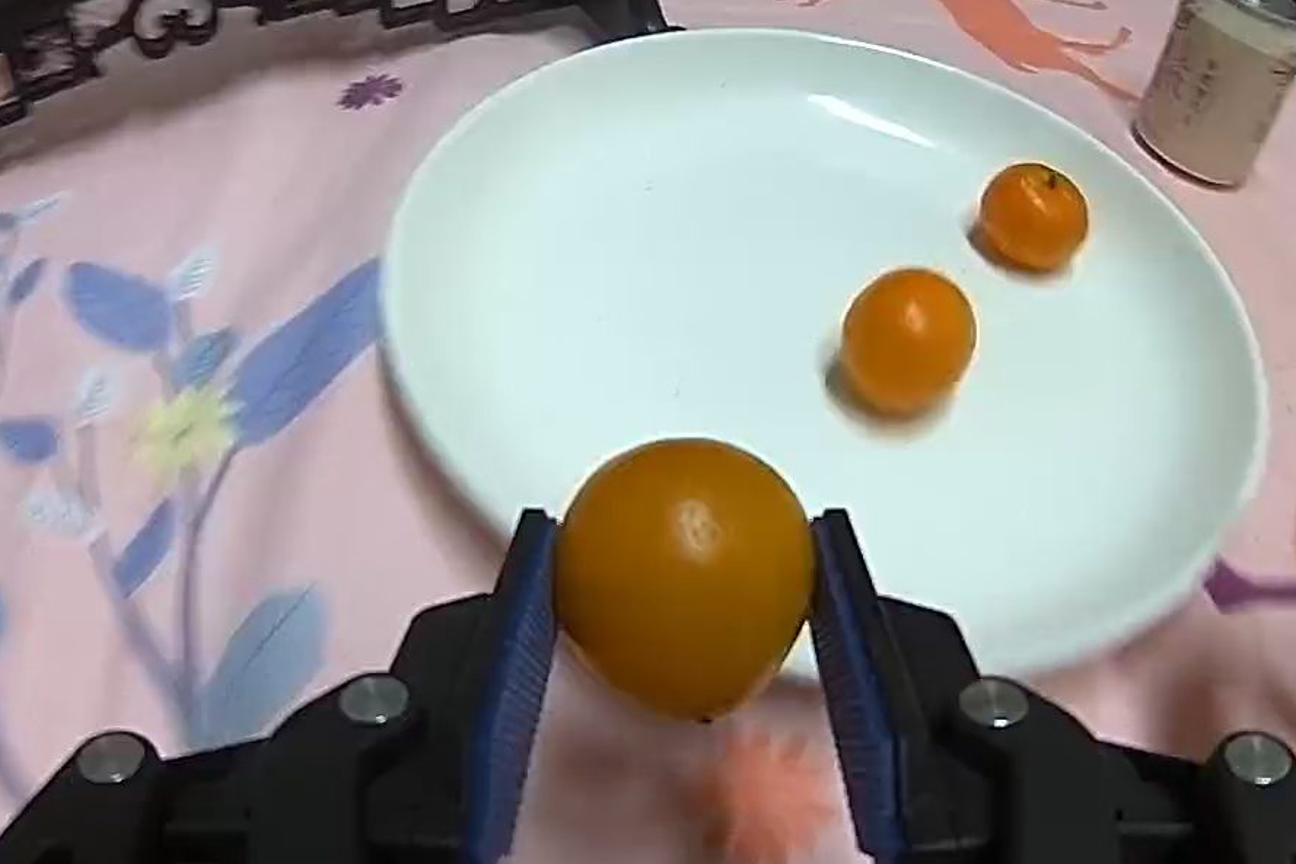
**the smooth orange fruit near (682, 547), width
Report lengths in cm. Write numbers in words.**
Three centimetres.

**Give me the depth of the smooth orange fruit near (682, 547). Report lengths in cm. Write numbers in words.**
Ten centimetres.

